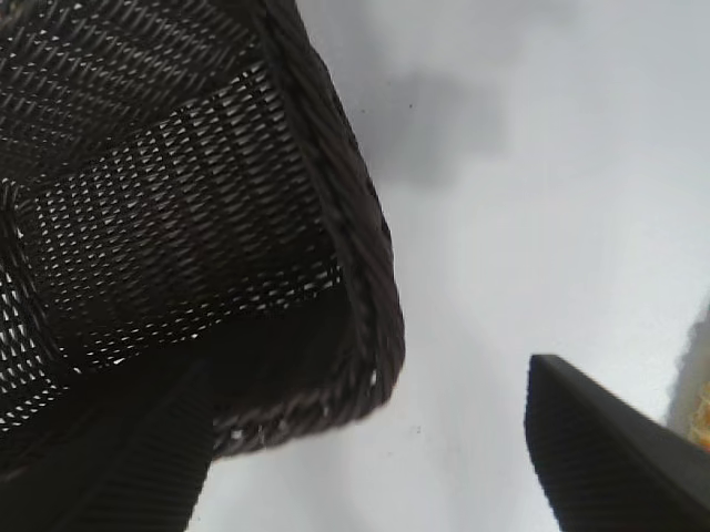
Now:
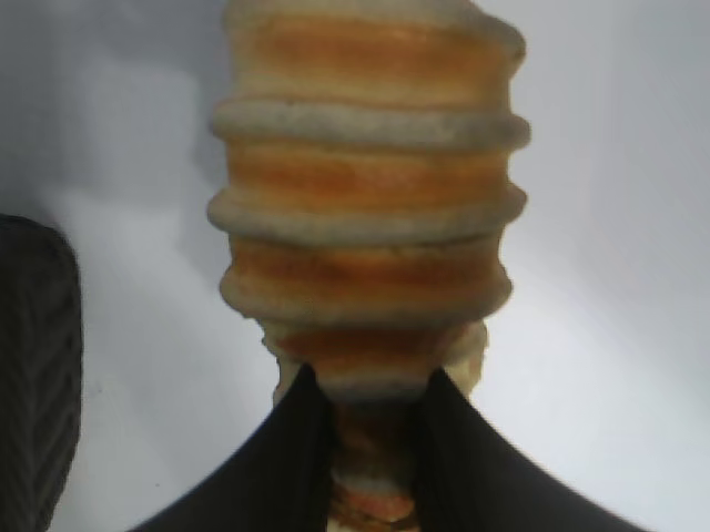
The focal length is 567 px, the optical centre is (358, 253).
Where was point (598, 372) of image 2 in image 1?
out of view
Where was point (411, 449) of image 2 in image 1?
on the gripper
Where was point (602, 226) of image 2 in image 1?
out of view
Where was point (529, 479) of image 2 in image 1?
on the gripper
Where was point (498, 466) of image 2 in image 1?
on the gripper
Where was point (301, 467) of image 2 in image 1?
on the gripper
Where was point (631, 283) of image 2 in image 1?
out of view
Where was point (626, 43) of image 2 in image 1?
out of view
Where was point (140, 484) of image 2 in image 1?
out of view
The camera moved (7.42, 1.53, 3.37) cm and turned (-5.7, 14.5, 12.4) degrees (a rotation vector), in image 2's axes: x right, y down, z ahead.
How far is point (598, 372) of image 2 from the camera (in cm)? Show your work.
In image 1: out of view, so can't triangulate
Estimated depth ≈ 26.9 cm
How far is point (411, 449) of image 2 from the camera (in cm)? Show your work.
In image 1: it moves with the camera, so can't triangulate
Estimated depth ≈ 10.4 cm
